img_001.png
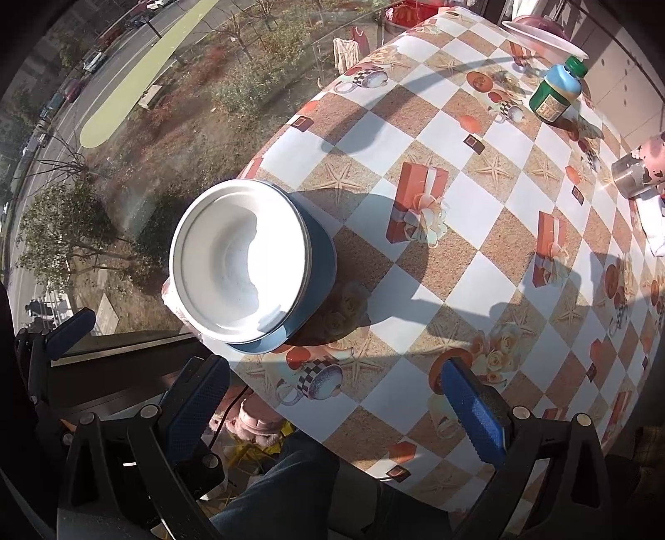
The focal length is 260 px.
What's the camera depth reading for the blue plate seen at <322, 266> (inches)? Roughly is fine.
8 inches.
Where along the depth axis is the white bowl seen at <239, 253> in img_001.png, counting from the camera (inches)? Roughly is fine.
9 inches.
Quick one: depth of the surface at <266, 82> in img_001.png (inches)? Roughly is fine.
35 inches.
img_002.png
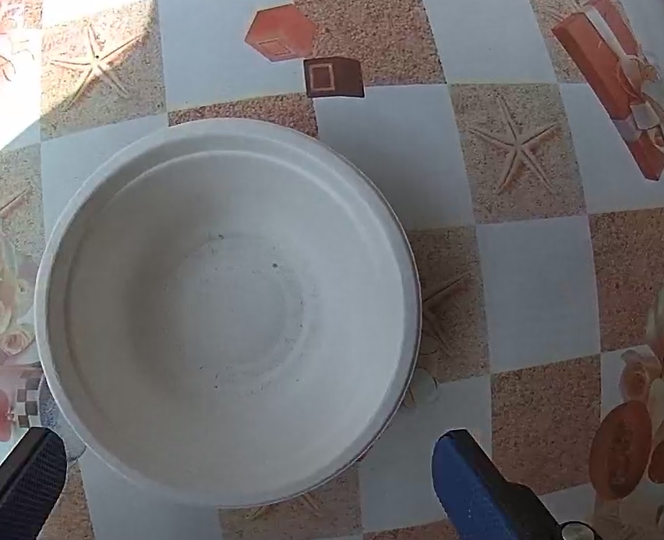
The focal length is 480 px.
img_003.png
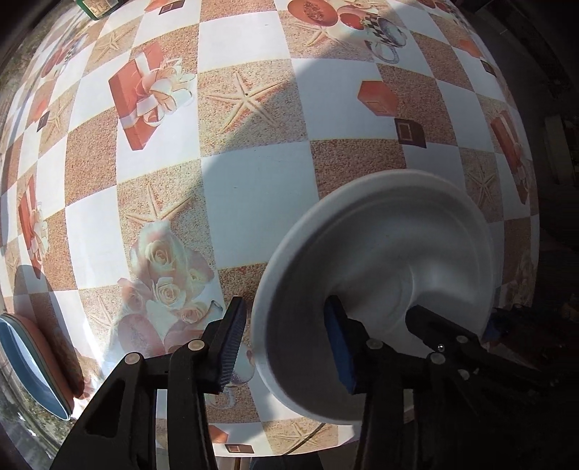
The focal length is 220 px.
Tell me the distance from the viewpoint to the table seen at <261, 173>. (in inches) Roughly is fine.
5 inches.
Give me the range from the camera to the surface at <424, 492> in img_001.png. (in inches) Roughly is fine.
9 inches.
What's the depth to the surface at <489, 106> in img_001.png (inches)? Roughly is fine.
9 inches.
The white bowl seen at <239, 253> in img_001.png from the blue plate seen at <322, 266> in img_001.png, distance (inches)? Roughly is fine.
3 inches.
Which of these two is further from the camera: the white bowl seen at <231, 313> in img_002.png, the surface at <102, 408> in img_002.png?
The white bowl seen at <231, 313> in img_002.png.
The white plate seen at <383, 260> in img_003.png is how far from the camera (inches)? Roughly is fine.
5 inches.
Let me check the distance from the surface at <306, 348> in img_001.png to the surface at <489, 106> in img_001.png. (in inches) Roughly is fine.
15 inches.
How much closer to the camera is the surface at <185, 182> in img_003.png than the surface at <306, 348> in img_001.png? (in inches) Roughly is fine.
5 inches.
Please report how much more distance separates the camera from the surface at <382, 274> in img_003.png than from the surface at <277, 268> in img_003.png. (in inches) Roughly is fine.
2 inches.
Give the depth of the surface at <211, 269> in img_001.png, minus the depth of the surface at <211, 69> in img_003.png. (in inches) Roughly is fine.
5 inches.
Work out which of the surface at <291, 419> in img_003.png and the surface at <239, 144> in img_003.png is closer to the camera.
The surface at <239, 144> in img_003.png.
